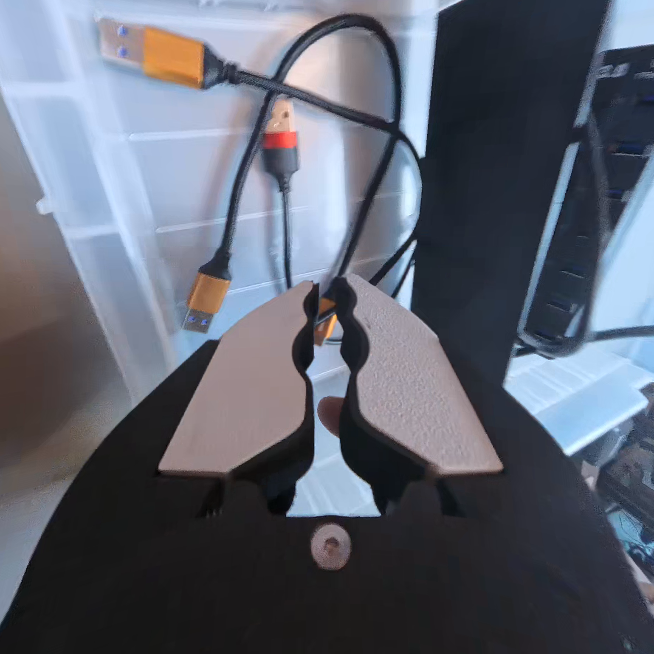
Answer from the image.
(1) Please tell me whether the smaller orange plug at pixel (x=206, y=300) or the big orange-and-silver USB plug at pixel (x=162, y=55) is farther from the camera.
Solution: the smaller orange plug
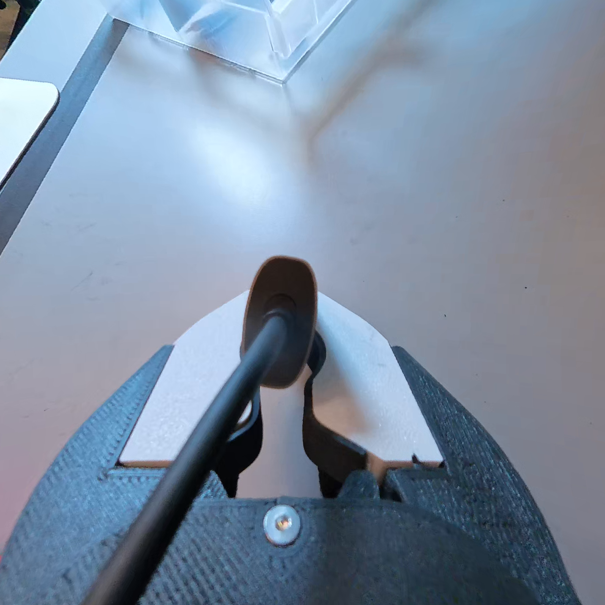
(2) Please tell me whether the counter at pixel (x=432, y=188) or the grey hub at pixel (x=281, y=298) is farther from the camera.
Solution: the counter
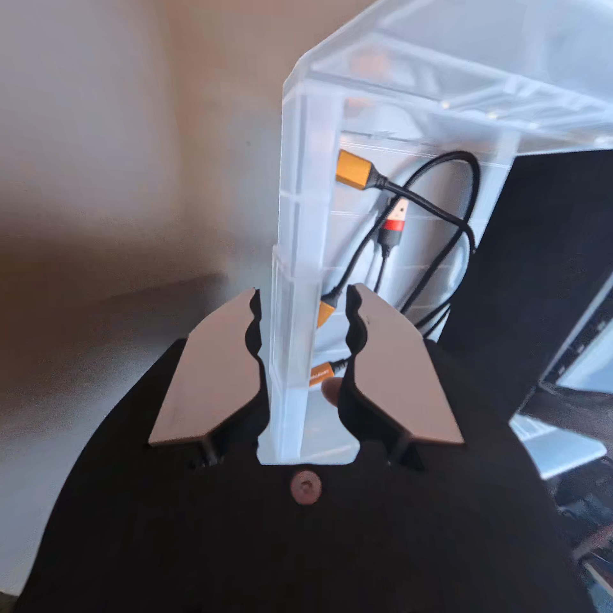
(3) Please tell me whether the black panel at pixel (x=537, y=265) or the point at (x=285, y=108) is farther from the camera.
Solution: the black panel at pixel (x=537, y=265)
